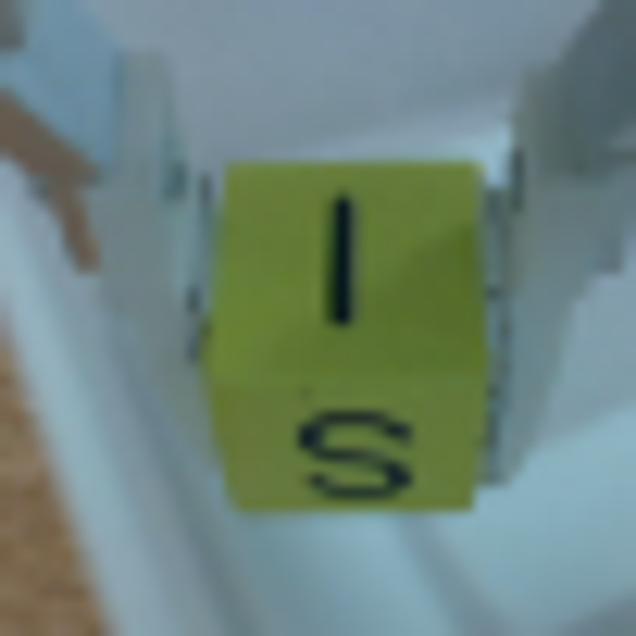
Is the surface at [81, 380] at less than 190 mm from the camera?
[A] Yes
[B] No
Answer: B
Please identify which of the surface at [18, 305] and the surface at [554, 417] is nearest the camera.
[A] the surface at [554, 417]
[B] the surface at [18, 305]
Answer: B
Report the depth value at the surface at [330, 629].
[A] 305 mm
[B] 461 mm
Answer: A
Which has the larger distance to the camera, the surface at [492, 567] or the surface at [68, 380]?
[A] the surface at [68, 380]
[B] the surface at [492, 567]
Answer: B
